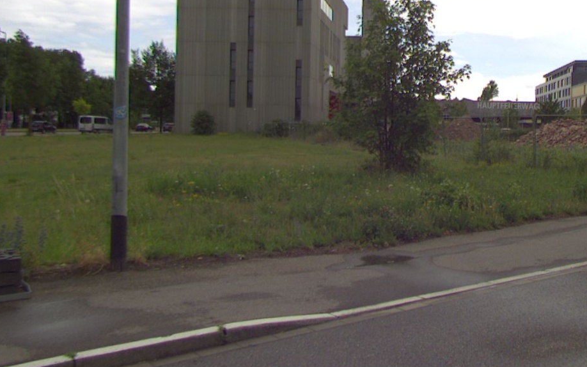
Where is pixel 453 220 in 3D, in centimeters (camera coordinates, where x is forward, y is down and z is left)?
(943, 56, -242)

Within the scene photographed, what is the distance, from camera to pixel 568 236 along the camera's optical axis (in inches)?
346

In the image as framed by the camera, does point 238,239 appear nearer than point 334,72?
Yes

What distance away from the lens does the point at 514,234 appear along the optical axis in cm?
903

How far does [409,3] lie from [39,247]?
1253 cm

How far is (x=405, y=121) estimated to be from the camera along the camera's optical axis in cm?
1713

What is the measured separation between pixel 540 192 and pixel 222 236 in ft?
23.1

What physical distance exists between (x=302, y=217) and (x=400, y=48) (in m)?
9.97

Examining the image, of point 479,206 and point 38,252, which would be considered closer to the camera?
point 38,252

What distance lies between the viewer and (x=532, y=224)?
32.3 ft

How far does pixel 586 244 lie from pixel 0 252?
272 inches

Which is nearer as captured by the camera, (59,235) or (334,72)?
(59,235)

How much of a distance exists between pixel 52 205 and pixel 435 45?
10657 mm

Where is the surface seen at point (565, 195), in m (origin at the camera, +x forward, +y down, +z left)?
(11.57, 0.26, -5.20)

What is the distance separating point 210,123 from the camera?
3216 inches

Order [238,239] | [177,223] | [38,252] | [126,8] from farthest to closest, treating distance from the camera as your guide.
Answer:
[177,223], [238,239], [38,252], [126,8]

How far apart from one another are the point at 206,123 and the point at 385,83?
6382 cm

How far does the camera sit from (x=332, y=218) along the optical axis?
30.0ft

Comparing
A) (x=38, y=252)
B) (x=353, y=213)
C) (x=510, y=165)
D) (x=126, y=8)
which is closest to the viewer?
(x=126, y=8)

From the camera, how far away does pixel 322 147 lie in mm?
42163

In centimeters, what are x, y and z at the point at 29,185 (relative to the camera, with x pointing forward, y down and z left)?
(1613, 1, 602)

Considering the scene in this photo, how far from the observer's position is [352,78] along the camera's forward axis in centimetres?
1754

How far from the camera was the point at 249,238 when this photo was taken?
8.08 m
